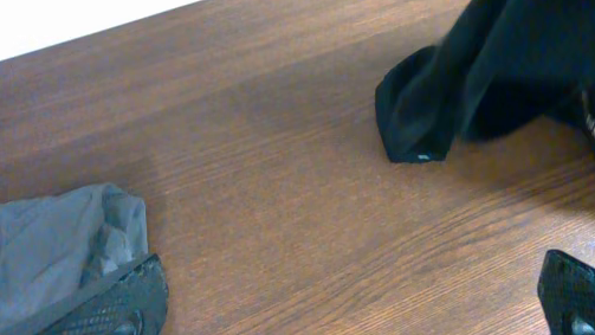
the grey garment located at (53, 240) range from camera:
0.314 m
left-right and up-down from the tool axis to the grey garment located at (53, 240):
Left: 0.250 m, down: 0.143 m
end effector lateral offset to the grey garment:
Left: 0.250 m
